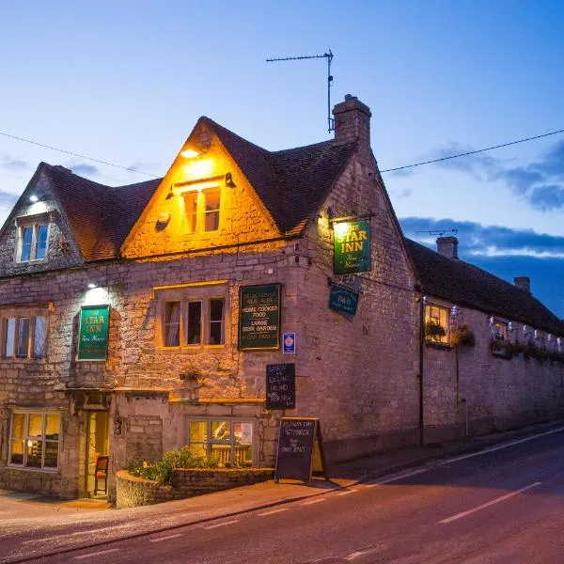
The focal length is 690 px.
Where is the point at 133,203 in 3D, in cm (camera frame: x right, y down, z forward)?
(-520, -276, 2430)

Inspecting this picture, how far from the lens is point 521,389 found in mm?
31406

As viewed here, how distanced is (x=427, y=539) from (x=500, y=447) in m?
13.2

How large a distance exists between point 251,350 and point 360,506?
5908 millimetres

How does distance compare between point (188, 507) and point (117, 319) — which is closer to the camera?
point (188, 507)

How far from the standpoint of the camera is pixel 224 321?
18.4 metres

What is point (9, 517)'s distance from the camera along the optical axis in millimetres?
16578

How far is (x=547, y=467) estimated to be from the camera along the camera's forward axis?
55.2 ft

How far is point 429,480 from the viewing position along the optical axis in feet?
51.0

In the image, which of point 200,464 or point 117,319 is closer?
point 200,464

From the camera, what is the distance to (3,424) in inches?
887

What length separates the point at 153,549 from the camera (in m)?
9.80

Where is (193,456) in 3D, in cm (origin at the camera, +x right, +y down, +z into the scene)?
(-219, 429, 1705)

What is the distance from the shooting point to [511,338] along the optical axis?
31.1 meters

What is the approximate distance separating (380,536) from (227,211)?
35.8 ft

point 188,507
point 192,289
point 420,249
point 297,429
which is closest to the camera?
point 188,507

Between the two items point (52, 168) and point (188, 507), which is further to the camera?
point (52, 168)

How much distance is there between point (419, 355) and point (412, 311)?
58.3 inches

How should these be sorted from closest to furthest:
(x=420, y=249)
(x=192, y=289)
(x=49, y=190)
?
(x=192, y=289), (x=49, y=190), (x=420, y=249)

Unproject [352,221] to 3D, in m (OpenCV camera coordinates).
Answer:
(1.89, -1.61, 18.42)

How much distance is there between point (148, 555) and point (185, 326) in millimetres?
9947

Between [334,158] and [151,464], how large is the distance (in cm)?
1004

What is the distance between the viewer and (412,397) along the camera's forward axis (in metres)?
22.1
